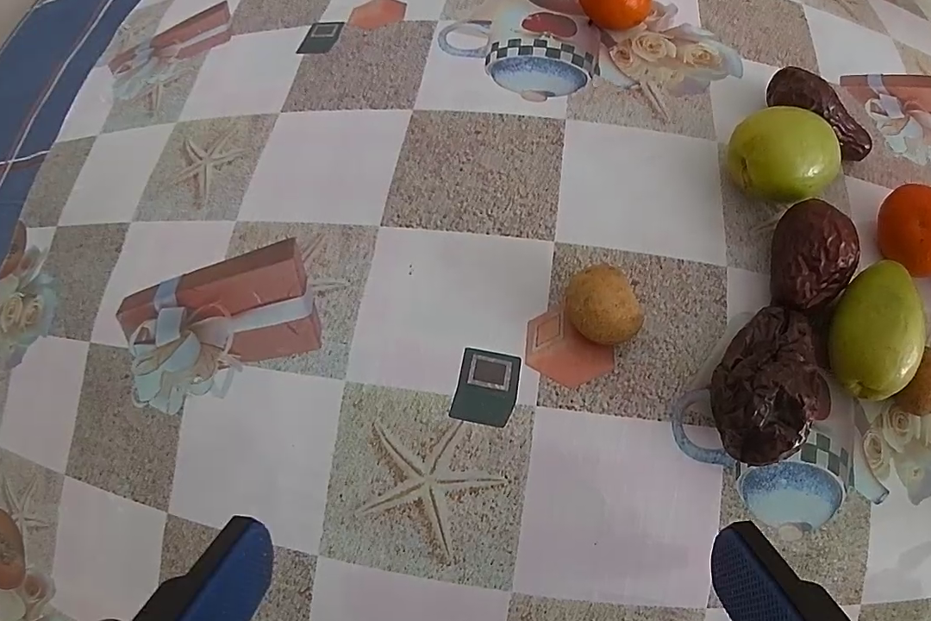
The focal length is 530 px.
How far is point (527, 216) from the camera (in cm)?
19.3
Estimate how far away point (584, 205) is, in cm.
19.3
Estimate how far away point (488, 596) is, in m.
0.160
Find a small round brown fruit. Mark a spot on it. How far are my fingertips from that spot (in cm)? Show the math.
Where the fingertips would meet: at (486, 503), depth ≈ 13.1 cm
Small round brown fruit: at (600, 305), depth ≈ 16.1 cm
Forward = object depth - fingertip depth = 16.1 - 13.1 = 3.0 cm
Right of the fingertips ≈ 3.5 cm
Down from the fingertips ≈ -5.3 cm
Straight-line distance = √(forward² + right² + down²) = √(3.0² + 3.5² + (-5.3)²) = 7.0 cm
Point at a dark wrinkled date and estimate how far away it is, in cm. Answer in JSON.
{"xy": [768, 391], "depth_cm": 14.0}
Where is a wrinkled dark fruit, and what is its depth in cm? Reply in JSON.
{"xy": [796, 87], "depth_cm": 17.3}
